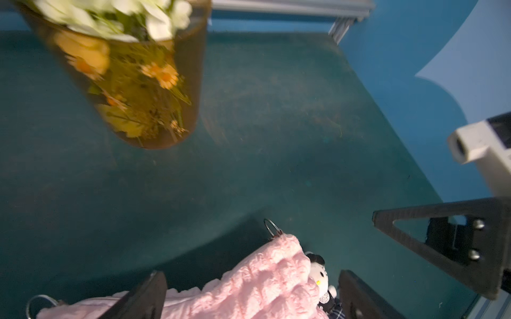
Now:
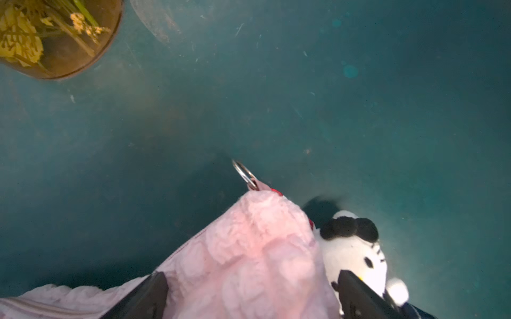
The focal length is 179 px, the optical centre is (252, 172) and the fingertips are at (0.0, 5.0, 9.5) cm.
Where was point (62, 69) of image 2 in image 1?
[152, 144]
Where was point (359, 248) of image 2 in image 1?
[318, 267]
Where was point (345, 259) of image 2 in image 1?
[312, 271]
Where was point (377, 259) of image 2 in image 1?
[324, 273]
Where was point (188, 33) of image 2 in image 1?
[233, 145]
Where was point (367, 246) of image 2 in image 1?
[320, 267]
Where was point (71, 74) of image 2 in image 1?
[156, 148]
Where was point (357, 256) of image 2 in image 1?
[317, 271]
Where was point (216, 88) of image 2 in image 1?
[246, 177]
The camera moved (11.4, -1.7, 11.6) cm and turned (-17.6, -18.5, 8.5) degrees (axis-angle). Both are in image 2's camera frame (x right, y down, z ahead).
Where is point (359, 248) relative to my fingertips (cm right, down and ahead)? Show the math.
Match in image 1: (318, 267)
Lens distortion: small, but non-square pixels can throw off triangulation
Depth by eye ~ 11.6 cm
Right of the camera ~ 7.0 cm
Down from the camera ~ 4.5 cm
Offset = (right, down, depth) - fingertips = (7.0, 4.5, 11.6) - (0.0, 5.0, 9.5) = (7.0, -0.5, 2.1) cm
Between the fingers? no
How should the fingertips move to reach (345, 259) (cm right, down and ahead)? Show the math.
Match in image 1: (312, 271)
Lens distortion: small, but non-square pixels can throw off triangulation
Depth by eye ~ 11.6 cm
Right of the camera ~ 6.1 cm
Down from the camera ~ 5.2 cm
Offset = (right, down, depth) - fingertips = (6.1, 5.2, 11.6) - (0.0, 5.0, 9.5) = (6.1, 0.2, 2.1) cm
Between the fingers? no
